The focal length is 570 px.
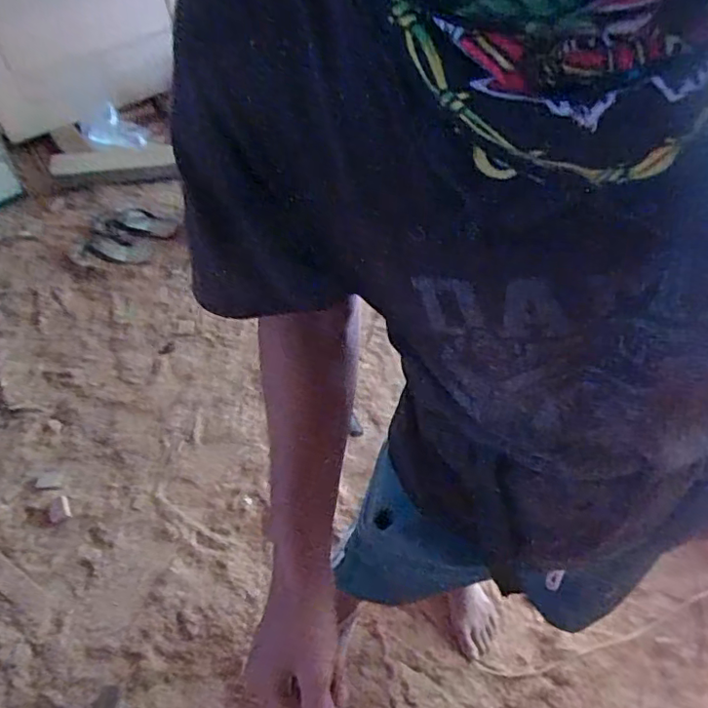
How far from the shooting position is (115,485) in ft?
4.36

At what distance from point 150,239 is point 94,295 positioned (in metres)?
0.23

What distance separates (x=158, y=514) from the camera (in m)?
1.29

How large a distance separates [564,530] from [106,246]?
1.46 meters

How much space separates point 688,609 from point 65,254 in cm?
173.4

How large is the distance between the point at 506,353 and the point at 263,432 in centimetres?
114.2

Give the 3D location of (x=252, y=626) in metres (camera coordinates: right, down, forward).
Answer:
(-0.209, 0.558, 1.172)

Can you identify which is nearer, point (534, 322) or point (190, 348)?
point (534, 322)

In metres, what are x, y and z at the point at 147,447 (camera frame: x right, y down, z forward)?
(-0.498, 0.225, 1.383)

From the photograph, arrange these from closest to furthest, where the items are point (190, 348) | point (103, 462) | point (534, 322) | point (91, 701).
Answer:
point (534, 322) < point (91, 701) < point (103, 462) < point (190, 348)

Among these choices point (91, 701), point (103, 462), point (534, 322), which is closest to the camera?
point (534, 322)

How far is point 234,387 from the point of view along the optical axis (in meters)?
1.43

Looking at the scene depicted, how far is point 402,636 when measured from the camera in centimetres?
117.8

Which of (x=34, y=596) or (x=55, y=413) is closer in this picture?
(x=34, y=596)

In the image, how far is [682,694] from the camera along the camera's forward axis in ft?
3.66

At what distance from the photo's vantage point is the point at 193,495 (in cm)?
132.6

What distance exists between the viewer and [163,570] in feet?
4.02

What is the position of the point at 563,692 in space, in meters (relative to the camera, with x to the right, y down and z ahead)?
(0.412, 0.668, 1.129)

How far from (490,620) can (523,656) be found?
3.55 inches

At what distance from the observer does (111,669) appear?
1115 millimetres

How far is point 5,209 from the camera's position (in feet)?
4.97

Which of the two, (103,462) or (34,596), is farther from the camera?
(103,462)

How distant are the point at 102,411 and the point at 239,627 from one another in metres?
0.62
